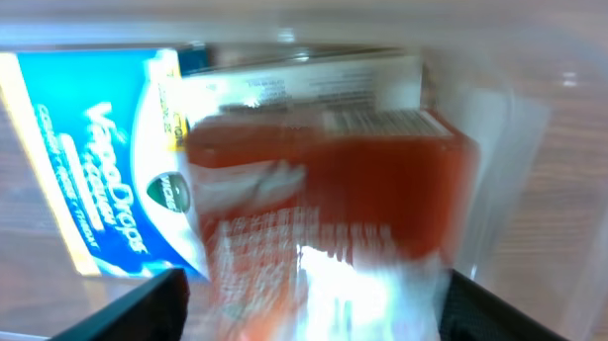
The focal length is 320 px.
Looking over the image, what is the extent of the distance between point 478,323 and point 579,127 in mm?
125

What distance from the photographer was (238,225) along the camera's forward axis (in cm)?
9.7

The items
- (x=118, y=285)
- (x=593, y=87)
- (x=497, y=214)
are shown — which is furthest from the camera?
(x=118, y=285)

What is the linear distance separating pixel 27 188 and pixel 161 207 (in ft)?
0.39

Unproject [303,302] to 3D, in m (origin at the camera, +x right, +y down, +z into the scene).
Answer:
(0.000, 0.044, 0.107)

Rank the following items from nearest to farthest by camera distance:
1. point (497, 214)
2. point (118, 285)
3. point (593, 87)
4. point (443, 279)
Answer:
point (443, 279)
point (593, 87)
point (497, 214)
point (118, 285)

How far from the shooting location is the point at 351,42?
142 millimetres

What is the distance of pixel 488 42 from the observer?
0.444 feet

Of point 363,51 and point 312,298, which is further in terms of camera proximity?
point 363,51

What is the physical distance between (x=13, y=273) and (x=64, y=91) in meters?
0.18

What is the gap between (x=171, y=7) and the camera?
0.476ft

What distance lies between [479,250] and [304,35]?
14.6 centimetres

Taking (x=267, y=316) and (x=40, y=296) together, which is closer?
(x=267, y=316)

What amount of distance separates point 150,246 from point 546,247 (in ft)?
0.67

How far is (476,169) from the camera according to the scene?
0.16 metres

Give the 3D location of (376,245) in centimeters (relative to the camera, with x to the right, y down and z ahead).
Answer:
(2.3, 2.4, 10.2)

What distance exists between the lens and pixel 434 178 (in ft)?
0.32

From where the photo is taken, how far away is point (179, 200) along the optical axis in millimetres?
140

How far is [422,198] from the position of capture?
0.323 feet

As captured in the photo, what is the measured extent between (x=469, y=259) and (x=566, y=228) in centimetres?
5.0

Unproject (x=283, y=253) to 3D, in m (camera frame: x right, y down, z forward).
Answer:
(-0.006, 0.026, 0.101)

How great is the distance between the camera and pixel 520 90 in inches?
5.55

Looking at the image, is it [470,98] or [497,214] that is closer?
[470,98]
